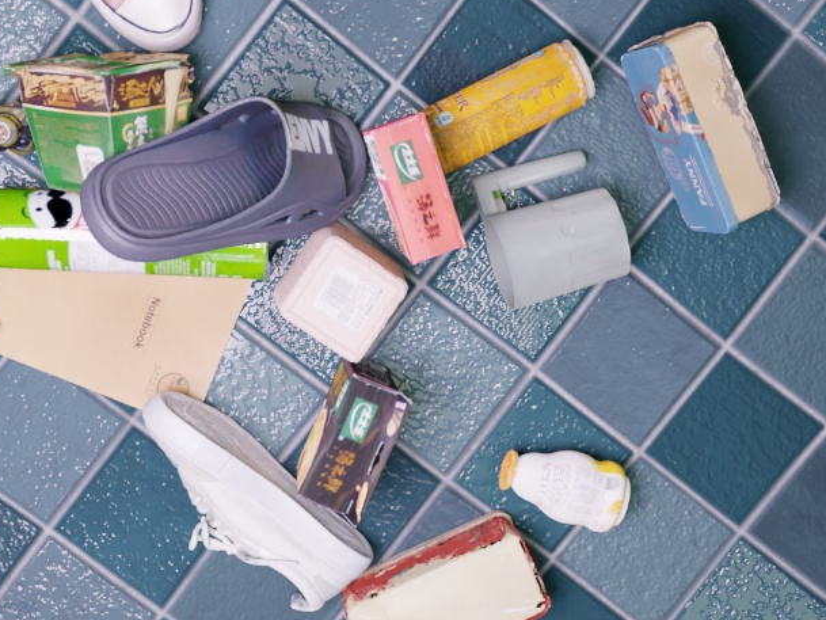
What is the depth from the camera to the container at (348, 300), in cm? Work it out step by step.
Edge pixels: (373, 243), (309, 336)
Actual span parallel to the image plane ≈ 9.3 cm
Span in pixels = √((373 - 309)² + (336 - 243)²) = 113 px
Focal length ≈ 1240 px
Depth = focal length × actual span / span in pixels = 1240 × 9.3 / 113 = 102.1 cm
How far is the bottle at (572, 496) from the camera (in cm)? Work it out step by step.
Edge pixels: (499, 468), (630, 501)
Actual span parallel to the image plane ≈ 11.7 cm
Span in pixels = √((630 - 499)² + (501 - 468)²) = 135 px
Depth = focal length × actual span / span in pixels = 1240 × 11.7 / 135 = 107.5 cm
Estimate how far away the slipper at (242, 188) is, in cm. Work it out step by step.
Edge pixels: (81, 210), (365, 147)
Actual span parallel to the image plane ≈ 22.6 cm
Span in pixels = √((365 - 81)² + (210 - 147)²) = 291 px
Depth = focal length × actual span / span in pixels = 1240 × 22.6 / 291 = 96.3 cm
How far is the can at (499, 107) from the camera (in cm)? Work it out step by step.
Edge pixels: (434, 142), (587, 64)
Actual span parallel to the image plane ≈ 14.4 cm
Span in pixels = √((587 - 434)² + (142 - 64)²) = 172 px
Depth = focal length × actual span / span in pixels = 1240 × 14.4 / 172 = 103.8 cm
